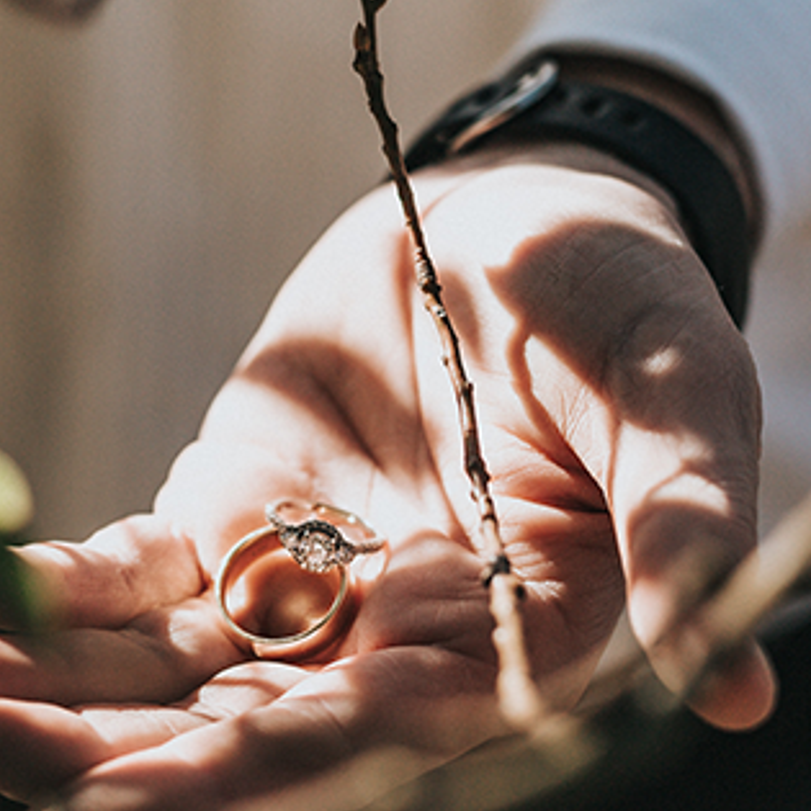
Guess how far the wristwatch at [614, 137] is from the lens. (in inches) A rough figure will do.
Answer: From where the picture was taken, the wristwatch at [614, 137] is about 14 inches away.
